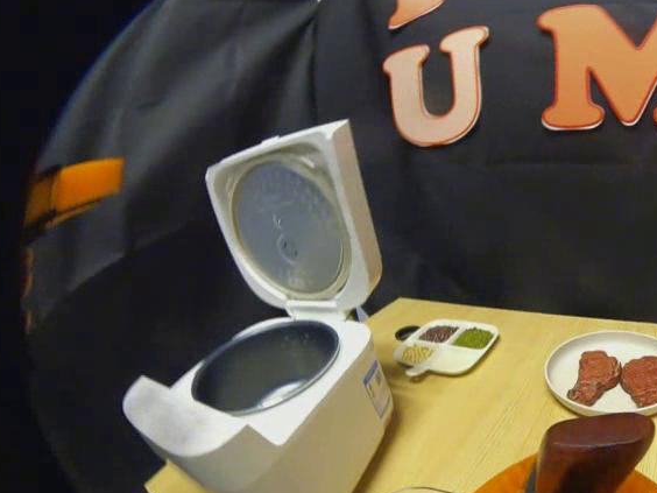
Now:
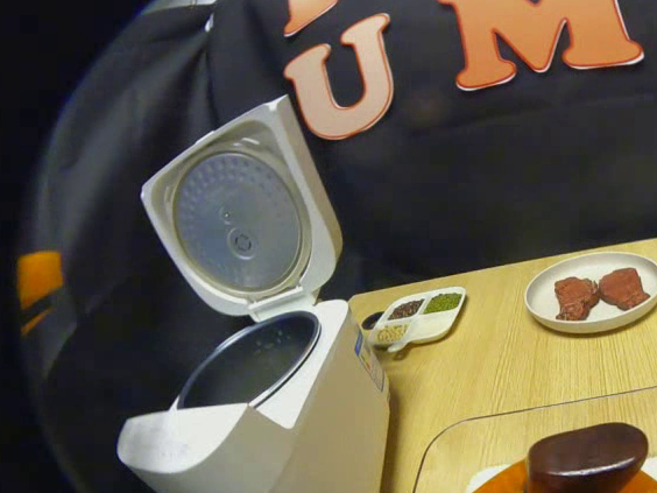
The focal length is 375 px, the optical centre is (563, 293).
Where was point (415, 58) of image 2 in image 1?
[506, 82]
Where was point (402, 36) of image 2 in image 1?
[498, 55]
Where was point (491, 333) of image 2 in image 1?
[504, 385]
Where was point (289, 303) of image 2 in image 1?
[322, 312]
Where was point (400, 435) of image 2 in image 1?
[383, 459]
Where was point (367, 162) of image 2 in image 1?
[444, 177]
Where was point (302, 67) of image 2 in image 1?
[400, 63]
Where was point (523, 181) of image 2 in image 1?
[588, 234]
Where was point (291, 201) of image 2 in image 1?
[336, 227]
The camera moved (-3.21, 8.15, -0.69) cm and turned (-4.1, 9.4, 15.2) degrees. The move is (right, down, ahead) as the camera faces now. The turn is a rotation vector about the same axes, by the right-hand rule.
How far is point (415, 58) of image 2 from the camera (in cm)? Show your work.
Same point in image 1: (506, 82)
Lens distortion: too large to triangulate
Depth by eye ~ 57.5 cm
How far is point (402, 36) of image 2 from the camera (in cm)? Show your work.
Same point in image 1: (498, 55)
Lens distortion: too large to triangulate
Depth by eye ~ 54.0 cm
